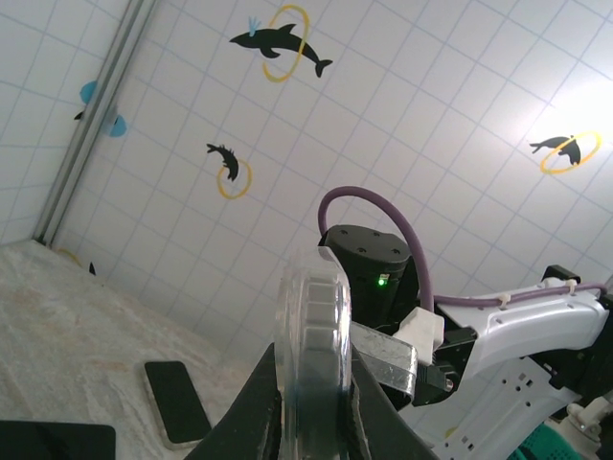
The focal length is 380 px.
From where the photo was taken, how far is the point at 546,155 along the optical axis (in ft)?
2.31

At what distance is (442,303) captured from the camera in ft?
1.12

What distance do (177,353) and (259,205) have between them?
311 millimetres

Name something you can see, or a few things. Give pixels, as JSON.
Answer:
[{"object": "clear plastic case", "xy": [308, 335]}]

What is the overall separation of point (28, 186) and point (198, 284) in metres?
0.36

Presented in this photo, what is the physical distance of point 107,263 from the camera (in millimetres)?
794

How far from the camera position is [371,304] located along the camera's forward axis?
0.24 metres

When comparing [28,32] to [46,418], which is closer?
[46,418]

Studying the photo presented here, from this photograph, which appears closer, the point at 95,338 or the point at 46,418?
the point at 46,418

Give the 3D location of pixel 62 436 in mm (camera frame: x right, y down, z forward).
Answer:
(-271, 228, 415)

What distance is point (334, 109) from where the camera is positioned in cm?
70.8

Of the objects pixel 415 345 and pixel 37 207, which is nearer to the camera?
pixel 415 345

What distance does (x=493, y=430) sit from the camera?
0.44 meters

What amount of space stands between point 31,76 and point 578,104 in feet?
3.03

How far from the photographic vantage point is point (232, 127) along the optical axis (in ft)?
2.38

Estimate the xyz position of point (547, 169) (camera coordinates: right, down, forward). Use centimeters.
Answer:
(46.1, -11.9, 70.8)

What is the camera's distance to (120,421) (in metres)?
0.48

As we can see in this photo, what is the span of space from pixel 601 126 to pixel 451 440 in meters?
0.63
